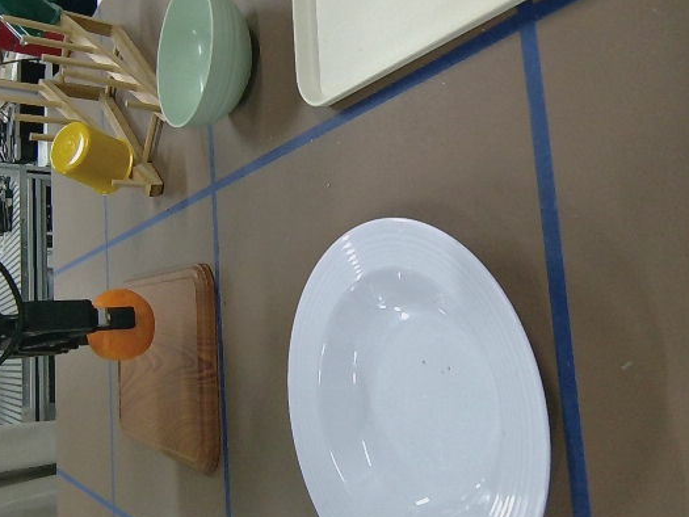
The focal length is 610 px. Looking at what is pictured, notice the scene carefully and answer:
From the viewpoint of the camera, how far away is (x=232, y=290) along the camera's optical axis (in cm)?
59.9

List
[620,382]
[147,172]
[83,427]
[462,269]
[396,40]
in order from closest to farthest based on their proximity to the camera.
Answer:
[620,382] < [462,269] < [396,40] < [147,172] < [83,427]

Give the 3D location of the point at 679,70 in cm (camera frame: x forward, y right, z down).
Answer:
(26.1, 14.4, -8.1)

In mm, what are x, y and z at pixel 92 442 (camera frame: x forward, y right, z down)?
(1008, -420, 307)

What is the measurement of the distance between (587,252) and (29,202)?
1843mm

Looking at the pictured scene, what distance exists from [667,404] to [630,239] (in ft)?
0.244

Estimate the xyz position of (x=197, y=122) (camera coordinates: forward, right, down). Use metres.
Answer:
(0.557, -0.135, -0.125)

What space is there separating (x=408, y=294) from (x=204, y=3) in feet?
1.208

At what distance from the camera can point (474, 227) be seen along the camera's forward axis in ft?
1.157

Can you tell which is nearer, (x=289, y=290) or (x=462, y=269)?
(x=462, y=269)

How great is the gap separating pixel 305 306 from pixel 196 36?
0.330 metres

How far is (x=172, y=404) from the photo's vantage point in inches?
27.29

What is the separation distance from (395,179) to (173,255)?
40.2cm

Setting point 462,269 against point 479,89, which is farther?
point 479,89

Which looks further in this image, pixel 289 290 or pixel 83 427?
pixel 83 427

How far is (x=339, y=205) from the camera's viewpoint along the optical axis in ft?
1.507

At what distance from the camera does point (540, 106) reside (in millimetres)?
317

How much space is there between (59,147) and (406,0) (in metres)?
0.513

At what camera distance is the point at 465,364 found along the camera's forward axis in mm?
347

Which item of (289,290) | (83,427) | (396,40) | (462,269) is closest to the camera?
(462,269)

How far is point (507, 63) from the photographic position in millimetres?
334

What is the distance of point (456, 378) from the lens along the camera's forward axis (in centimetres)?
35.3

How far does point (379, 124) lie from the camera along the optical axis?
0.421 m
